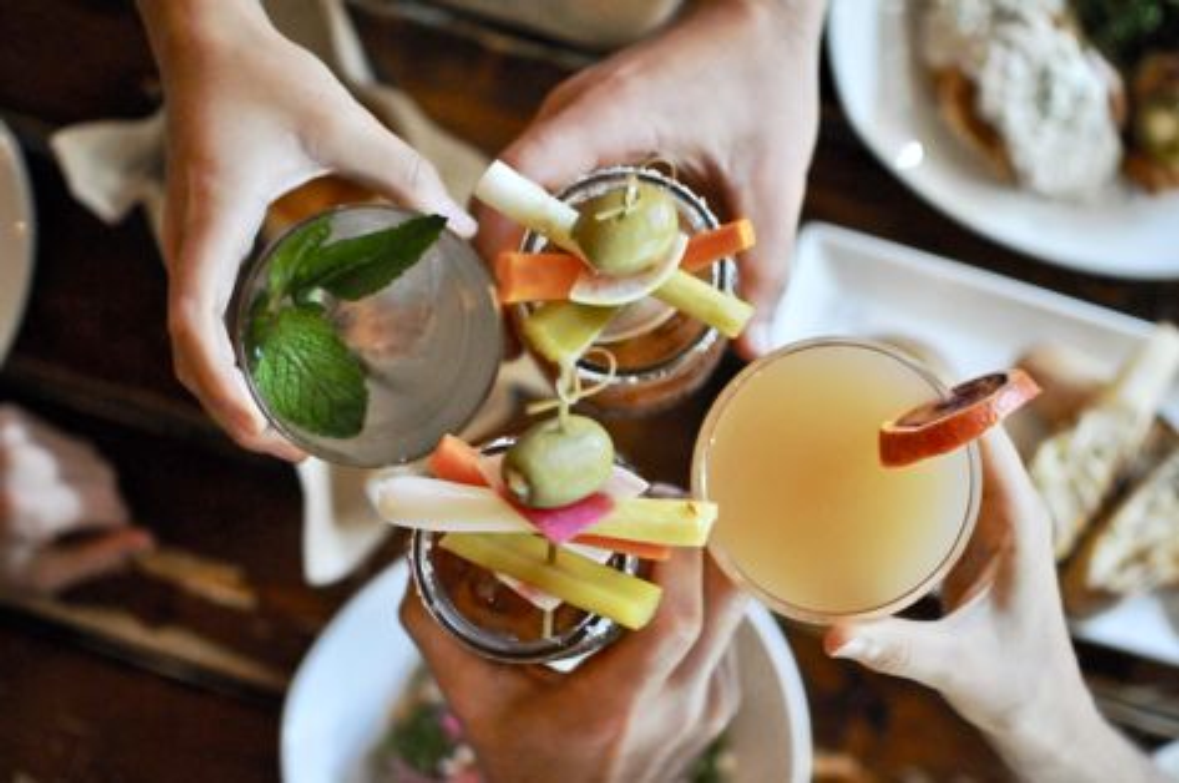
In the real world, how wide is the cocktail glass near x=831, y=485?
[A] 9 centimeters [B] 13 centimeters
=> A
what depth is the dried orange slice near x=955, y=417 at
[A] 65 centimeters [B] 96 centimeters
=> A
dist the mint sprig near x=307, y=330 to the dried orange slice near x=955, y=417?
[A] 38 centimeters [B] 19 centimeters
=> B
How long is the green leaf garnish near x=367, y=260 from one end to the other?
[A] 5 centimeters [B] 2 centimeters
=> A
